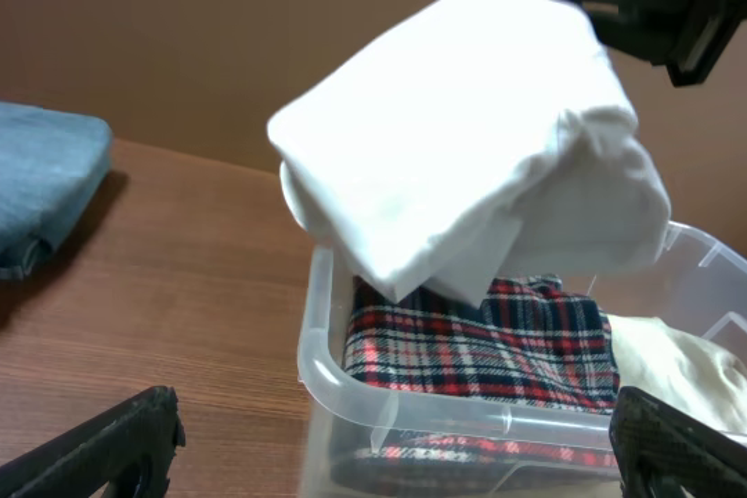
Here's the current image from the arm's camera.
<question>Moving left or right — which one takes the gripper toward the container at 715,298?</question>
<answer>right</answer>
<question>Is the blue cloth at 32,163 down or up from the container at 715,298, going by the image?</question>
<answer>up</answer>
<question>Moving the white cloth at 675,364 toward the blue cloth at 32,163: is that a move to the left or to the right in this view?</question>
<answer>left</answer>
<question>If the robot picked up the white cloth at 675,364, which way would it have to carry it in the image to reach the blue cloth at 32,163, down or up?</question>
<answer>up</answer>
